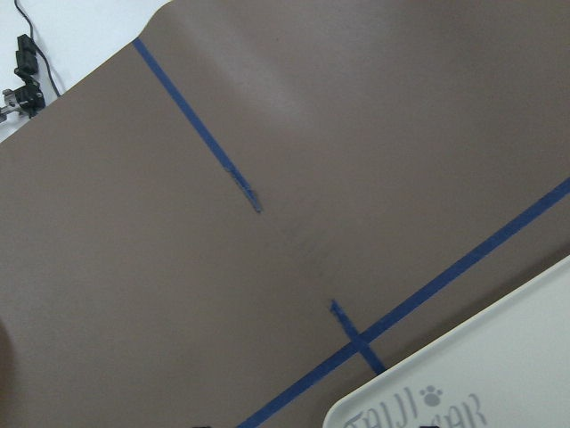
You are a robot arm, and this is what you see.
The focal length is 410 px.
Guess how far pixel [370, 68] is from the lens.
[a] 41 cm
[b] 28 cm
[a] 41 cm
how far is it pixel [548, 160] to pixel [108, 320]
[a] 78 cm
[b] 43 cm
[b] 43 cm
What is the direct line distance between pixel [481, 59] and pixel [53, 156]?
[a] 191 cm
[b] 45 cm
[c] 73 cm
[d] 118 cm
[b] 45 cm
What depth does the camera see pixel [53, 156] at?
[a] 88 cm
[b] 46 cm
[b] 46 cm
What's the as-the-crow-flies distance from pixel [138, 101] to pixel [123, 392]?
[a] 19 cm
[b] 30 cm
[c] 46 cm
[d] 12 cm
[b] 30 cm
